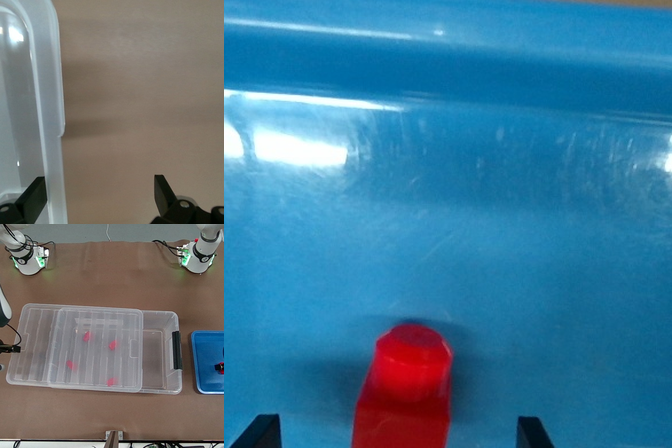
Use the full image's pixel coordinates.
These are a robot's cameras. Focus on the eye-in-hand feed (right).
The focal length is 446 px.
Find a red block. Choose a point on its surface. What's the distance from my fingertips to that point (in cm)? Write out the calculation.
Where the fingertips would meet: pixel (397, 446), depth ≈ 16.4 cm
Red block: pixel (398, 435), depth ≈ 14.3 cm
Forward = object depth − fingertip depth = 14.3 − 16.4 = -2.1 cm
Right of the fingertips ≈ 0.2 cm
Down from the fingertips ≈ -1.2 cm
Straight-line distance = √(forward² + right² + down²) = √((-2.1)² + 0.2² + (-1.2)²) = 2.4 cm
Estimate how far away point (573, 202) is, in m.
0.148
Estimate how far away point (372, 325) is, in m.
0.164
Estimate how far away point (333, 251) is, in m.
0.157
